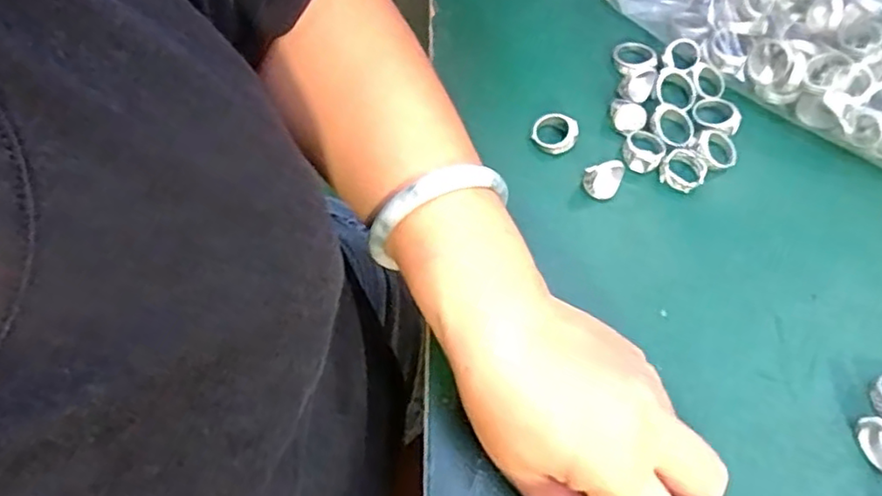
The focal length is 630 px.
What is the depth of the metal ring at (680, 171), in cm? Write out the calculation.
Edges: (658, 171), (708, 171)
Physical size: about 2.8 cm
Size in pixels = 708 - 658 = 50 px
Depth = focal length * physical size / size in pixels = 630 * 2.8 / 50 = 35.3 cm
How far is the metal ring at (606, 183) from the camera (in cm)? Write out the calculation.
Edges: (582, 180), (622, 180)
Physical size: about 2.2 cm
Size in pixels = 622 - 582 = 40 px
Depth = focal length * physical size / size in pixels = 630 * 2.2 / 40 = 34.6 cm
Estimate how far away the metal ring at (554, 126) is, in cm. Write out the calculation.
Edges: (530, 134), (578, 134)
Physical size: about 2.8 cm
Size in pixels = 578 - 530 = 48 px
Depth = focal length * physical size / size in pixels = 630 * 2.8 / 48 = 36.8 cm
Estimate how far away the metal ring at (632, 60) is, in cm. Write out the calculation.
Edges: (611, 57), (657, 57)
Physical size: about 2.9 cm
Size in pixels = 657 - 611 = 46 px
Depth = focal length * physical size / size in pixels = 630 * 2.9 / 46 = 39.7 cm
